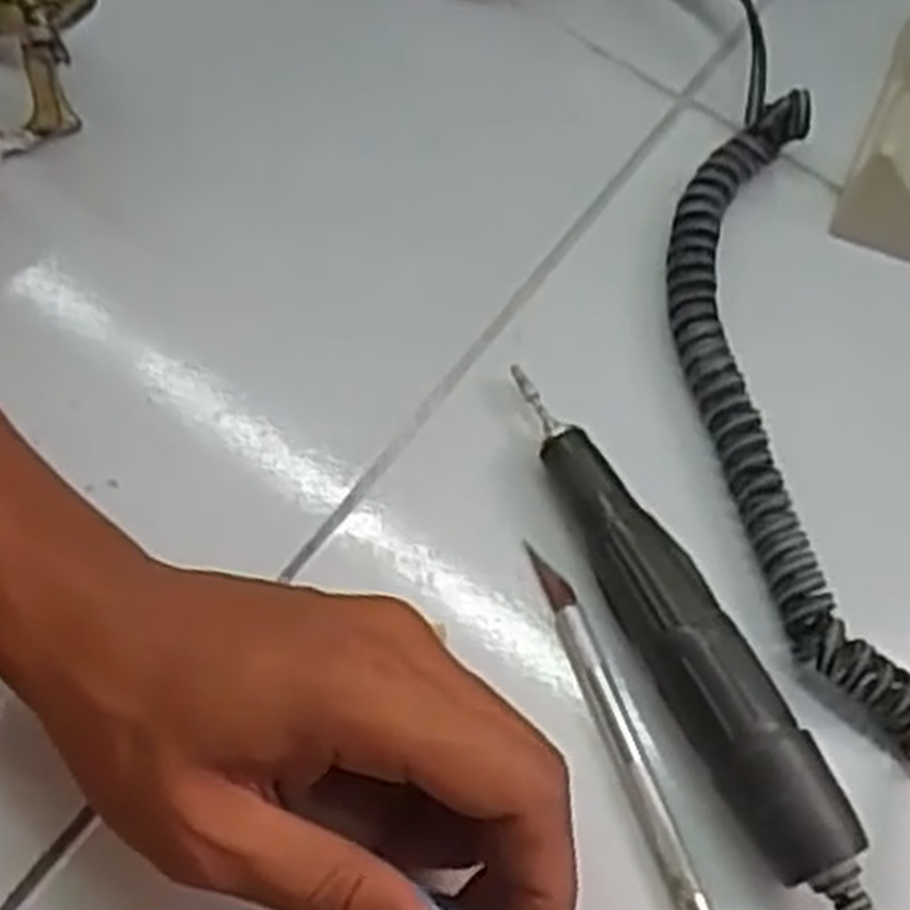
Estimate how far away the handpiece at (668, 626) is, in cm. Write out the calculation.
Edge pixels: (514, 367), (846, 869)
Physical size ~ 17.2 cm
Size in pixels = sqrt((846 - 514)**2 + (869 - 367)**2) = 602 px
Focal length ~ 1280 px
Distance from the camera = focal length * physical size / size in pixels = 1280 * 17.2 / 602 = 36.6 cm
